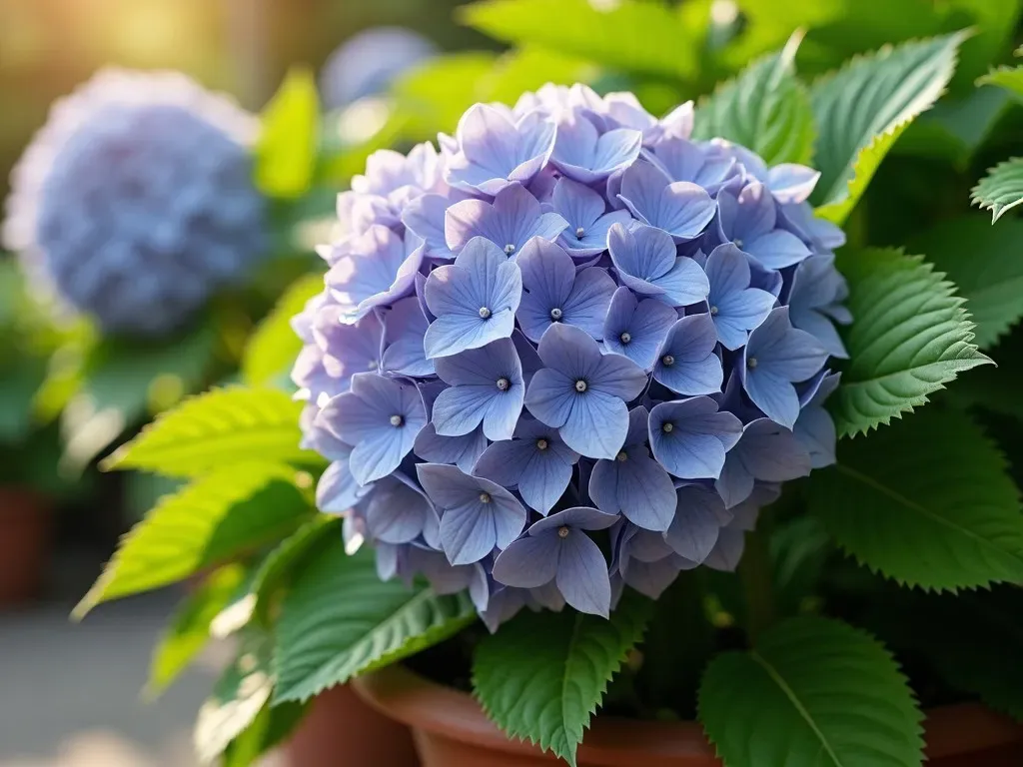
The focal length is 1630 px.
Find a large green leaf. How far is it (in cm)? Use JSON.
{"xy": [204, 527], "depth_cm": 56.1}
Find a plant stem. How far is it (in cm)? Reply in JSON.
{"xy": [757, 582], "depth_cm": 53.0}
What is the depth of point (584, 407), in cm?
43.7
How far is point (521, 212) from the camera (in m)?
0.458
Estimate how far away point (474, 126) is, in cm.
47.5
